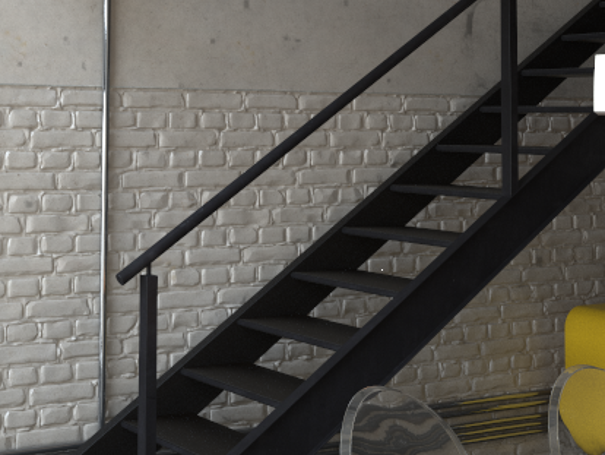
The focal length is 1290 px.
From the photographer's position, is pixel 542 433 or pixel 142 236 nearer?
pixel 142 236

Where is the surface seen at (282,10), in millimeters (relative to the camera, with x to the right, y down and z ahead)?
(-77, -885, 5285)

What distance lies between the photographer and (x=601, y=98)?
2604 millimetres

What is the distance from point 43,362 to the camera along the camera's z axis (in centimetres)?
480

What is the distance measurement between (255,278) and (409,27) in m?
1.32

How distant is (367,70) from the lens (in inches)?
219

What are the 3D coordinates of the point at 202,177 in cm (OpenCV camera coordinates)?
(-39, -19, 513)

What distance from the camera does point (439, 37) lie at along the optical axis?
577 centimetres

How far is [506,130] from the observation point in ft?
15.7

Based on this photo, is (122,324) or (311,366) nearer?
(122,324)

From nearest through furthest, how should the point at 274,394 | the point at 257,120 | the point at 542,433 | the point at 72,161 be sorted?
the point at 274,394
the point at 72,161
the point at 257,120
the point at 542,433

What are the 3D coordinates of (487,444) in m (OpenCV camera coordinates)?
(0.81, 0.94, 6.08)

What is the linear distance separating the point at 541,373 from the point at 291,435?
223cm

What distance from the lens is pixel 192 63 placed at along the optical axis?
505cm

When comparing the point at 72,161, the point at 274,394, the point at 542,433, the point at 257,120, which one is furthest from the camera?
the point at 542,433

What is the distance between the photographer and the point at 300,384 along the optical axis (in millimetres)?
4649

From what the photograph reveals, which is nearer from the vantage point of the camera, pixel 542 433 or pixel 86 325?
pixel 86 325

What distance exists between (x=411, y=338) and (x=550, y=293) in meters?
1.83

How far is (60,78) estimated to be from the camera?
4.74 meters

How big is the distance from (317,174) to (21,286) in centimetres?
138

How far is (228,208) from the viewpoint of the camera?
17.1ft

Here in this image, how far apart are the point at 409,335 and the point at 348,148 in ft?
3.91

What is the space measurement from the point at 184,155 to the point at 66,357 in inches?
35.1
